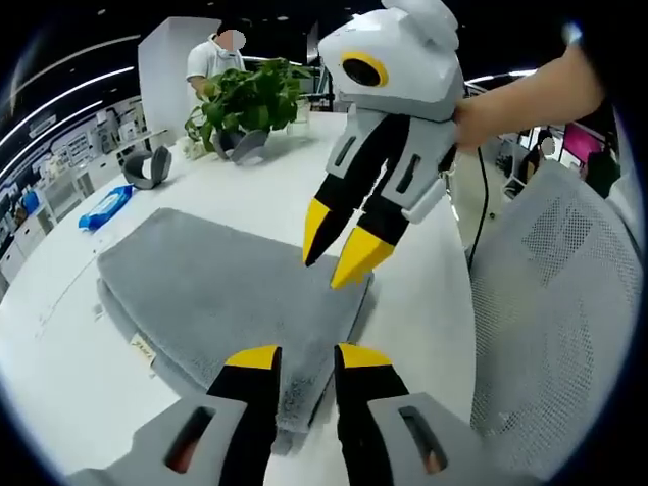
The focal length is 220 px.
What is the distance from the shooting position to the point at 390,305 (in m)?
0.20

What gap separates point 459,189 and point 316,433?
10.180 feet

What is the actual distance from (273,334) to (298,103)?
2.151ft

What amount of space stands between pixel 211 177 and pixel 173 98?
2756 millimetres

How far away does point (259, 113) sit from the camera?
0.47m

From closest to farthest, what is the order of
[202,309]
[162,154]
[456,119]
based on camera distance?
[456,119] < [202,309] < [162,154]

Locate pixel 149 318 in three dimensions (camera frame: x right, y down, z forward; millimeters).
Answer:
(-185, 79, 164)

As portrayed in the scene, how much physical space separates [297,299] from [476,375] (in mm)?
194

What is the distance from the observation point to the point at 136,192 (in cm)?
41.9

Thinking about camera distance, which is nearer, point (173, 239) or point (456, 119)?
point (456, 119)

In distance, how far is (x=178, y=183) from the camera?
16.99 inches

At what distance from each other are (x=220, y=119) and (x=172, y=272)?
0.47m

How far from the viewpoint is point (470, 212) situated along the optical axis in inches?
78.95

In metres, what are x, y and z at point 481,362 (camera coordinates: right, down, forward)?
(0.154, 0.114, 0.144)

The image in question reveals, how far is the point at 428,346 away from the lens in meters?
0.17

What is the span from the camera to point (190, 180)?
441 millimetres

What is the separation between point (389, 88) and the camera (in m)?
0.10

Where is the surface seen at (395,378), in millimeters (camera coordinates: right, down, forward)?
(29, 54, 72)

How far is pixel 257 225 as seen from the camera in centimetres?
29.6

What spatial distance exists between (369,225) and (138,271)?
11.62 inches

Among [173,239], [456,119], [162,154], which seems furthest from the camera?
[162,154]

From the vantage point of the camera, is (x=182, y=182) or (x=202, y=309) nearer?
(x=202, y=309)
